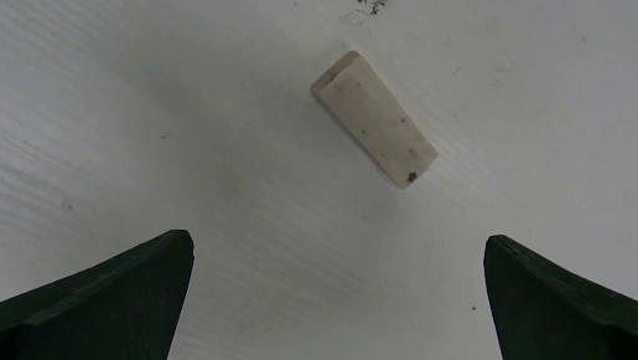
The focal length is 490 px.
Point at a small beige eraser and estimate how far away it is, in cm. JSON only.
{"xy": [351, 88], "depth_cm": 16.8}
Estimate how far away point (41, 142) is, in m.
0.155
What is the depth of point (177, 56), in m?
0.157
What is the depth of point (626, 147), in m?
0.235
